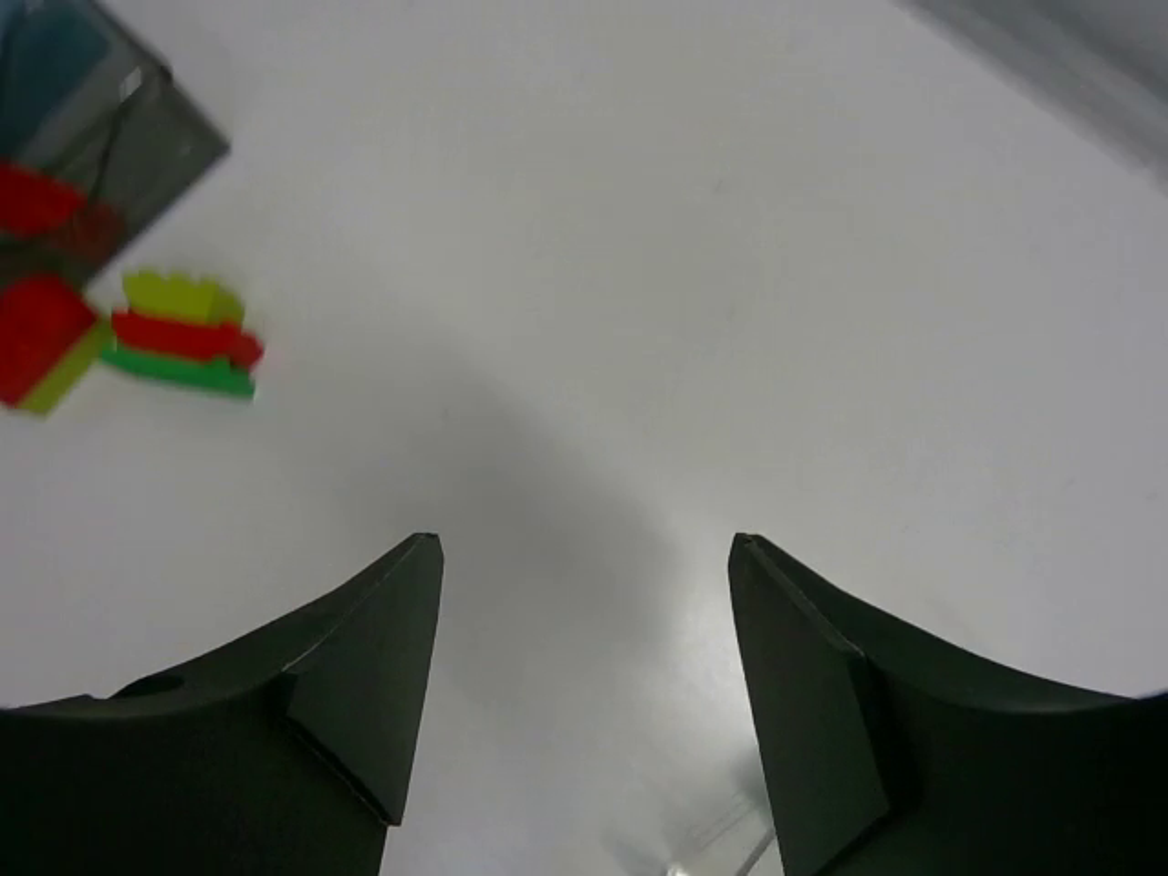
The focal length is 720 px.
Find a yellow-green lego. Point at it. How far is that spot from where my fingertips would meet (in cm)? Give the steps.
Where the fingertips would meet: pixel (583, 551), depth: about 14.9 cm
Yellow-green lego: pixel (172, 296), depth: about 34.6 cm
Ahead = object depth - fingertip depth = 34.6 - 14.9 = 19.7 cm
Right of the fingertips: about -20.4 cm
Down from the fingertips: about -9.5 cm
Distance = sqrt(ahead^2 + right^2 + down^2) = sqrt(19.7^2 + (-20.4)^2 + (-9.5)^2) = 29.9 cm
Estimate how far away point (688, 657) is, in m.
0.35
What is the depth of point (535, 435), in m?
0.36
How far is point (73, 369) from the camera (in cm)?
36.4
